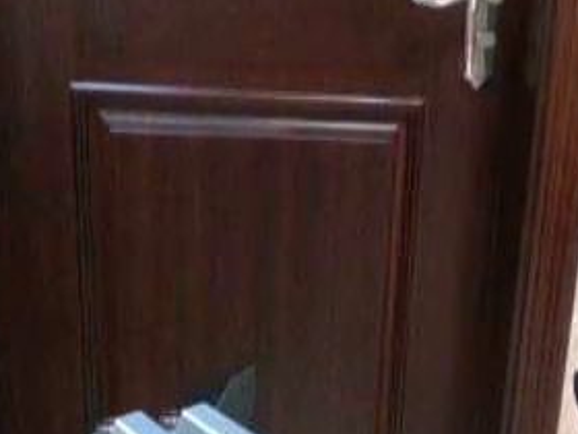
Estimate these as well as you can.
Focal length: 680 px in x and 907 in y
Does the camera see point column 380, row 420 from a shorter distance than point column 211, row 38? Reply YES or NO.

NO

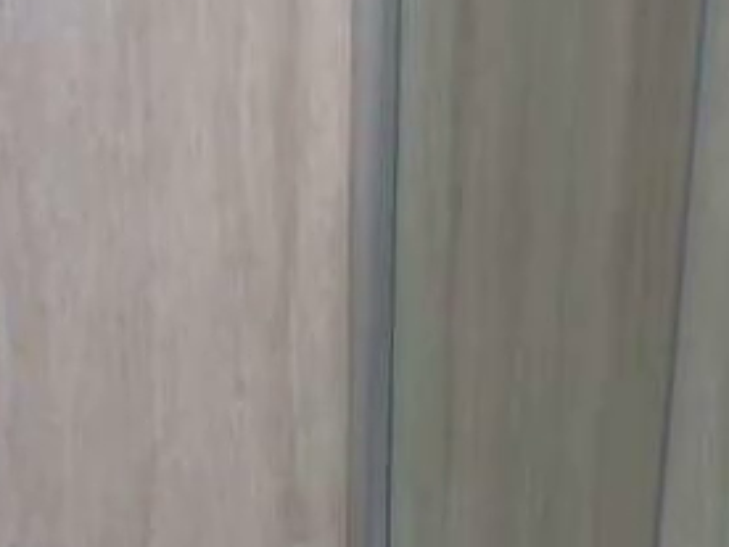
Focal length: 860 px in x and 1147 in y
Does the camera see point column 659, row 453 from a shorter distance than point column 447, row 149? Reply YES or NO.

YES

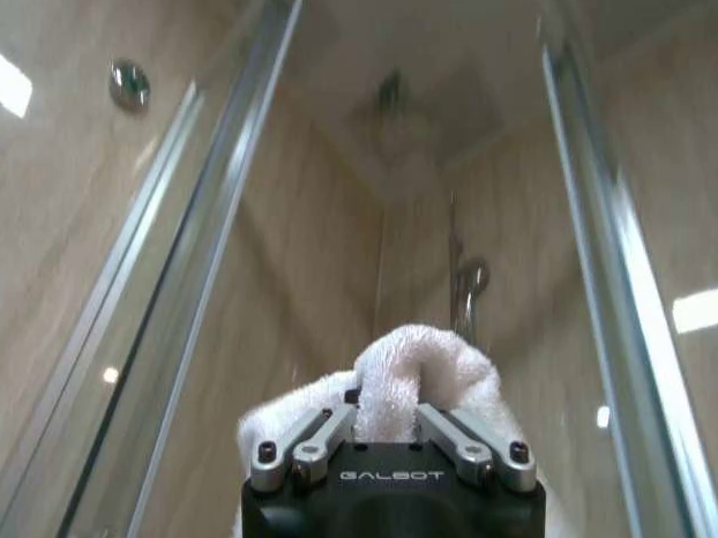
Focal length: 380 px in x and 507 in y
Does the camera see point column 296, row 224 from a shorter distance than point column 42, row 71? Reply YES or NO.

NO

